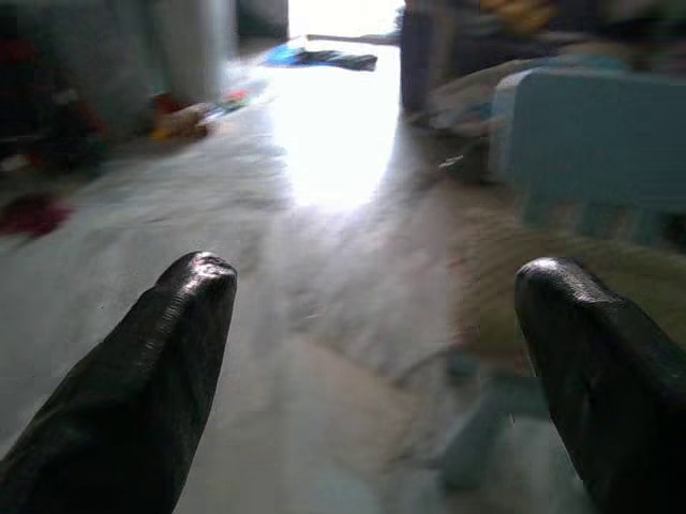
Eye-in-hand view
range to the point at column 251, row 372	1.001 meters.
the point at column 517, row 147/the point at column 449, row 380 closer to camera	The point at column 517, row 147.
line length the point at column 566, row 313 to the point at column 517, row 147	0.699 meters.
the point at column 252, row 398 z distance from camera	0.953 meters.
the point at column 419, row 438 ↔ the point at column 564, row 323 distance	0.904 meters.
